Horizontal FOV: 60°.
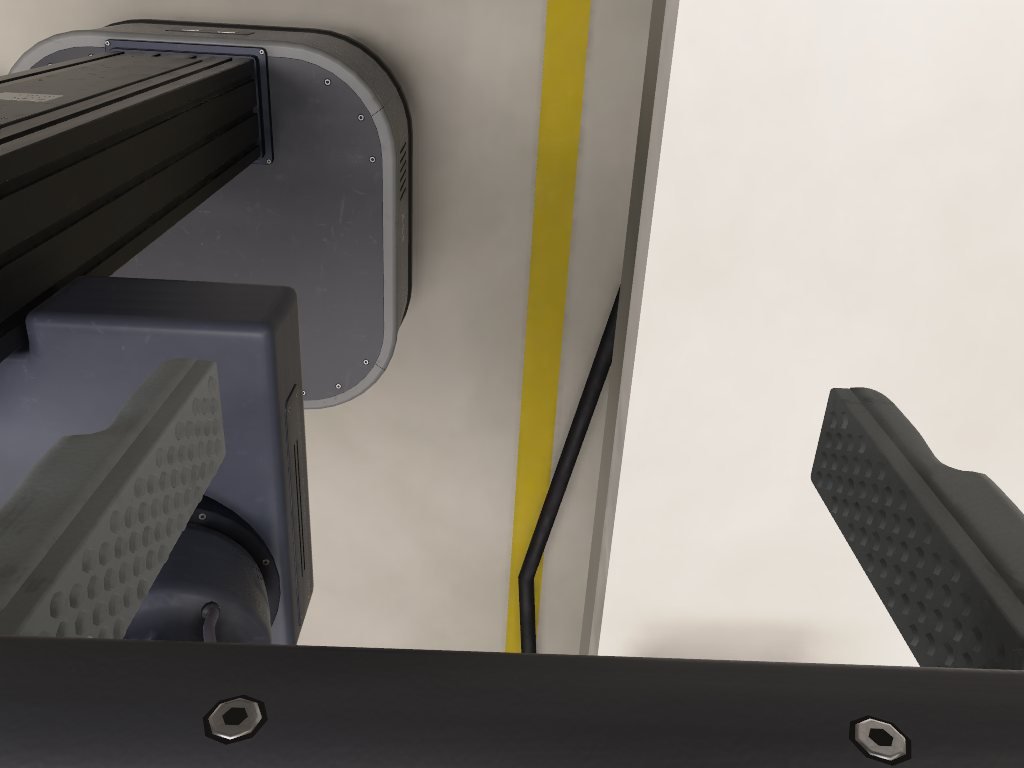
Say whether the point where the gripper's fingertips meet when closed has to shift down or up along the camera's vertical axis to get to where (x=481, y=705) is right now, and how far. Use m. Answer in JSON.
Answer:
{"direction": "down", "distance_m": 0.019}

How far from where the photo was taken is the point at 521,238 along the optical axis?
1365mm

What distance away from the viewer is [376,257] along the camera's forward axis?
1117 millimetres

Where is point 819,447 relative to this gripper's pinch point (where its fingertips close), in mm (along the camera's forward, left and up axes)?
(1, -56, -5)

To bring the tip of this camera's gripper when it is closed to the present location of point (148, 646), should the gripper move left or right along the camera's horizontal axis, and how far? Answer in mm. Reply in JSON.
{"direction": "left", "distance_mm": 33}

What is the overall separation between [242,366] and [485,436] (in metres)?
0.994

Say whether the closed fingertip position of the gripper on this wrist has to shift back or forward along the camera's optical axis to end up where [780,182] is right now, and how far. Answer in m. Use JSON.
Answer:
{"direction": "forward", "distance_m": 0.315}

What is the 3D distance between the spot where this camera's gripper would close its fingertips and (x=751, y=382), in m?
0.394

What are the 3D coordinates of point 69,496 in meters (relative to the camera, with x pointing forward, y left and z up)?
(0.115, 0.058, -0.015)

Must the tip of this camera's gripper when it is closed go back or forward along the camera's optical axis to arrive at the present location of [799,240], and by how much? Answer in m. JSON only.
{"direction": "forward", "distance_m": 0.329}

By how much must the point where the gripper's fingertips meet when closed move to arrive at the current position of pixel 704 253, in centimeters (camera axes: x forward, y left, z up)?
(33.2, -10.6, 8.1)

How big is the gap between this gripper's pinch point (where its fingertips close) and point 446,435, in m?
1.360

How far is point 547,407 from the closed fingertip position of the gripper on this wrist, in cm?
132.8

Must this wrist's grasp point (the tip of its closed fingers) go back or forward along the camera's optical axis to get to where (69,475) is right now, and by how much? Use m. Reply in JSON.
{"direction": "back", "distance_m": 0.044}

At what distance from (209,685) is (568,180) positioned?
1300 mm

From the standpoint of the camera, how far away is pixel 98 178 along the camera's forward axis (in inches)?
24.49

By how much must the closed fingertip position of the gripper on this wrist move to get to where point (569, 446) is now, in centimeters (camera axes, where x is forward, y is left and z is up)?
(134.3, -9.7, -10.0)

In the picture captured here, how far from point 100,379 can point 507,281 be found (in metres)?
0.905

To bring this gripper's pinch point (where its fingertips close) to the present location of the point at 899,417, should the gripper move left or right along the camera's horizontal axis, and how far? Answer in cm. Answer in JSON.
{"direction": "right", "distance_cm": 6.4}

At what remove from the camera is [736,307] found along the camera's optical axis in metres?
0.510
